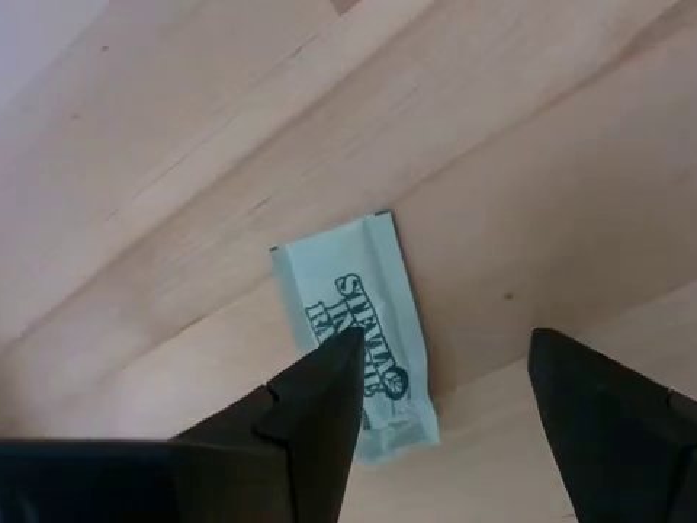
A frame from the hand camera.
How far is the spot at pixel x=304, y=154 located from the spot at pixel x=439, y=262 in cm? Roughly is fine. Estimated: 5cm.
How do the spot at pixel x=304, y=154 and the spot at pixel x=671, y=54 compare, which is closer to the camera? It's the spot at pixel x=671, y=54.
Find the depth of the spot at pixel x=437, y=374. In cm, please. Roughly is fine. I'd estimate 12cm.
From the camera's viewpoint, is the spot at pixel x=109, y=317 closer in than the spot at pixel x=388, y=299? no
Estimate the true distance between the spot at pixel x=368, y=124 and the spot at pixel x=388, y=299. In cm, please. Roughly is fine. Estimated: 5cm.
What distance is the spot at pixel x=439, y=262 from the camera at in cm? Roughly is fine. Close to 12cm.
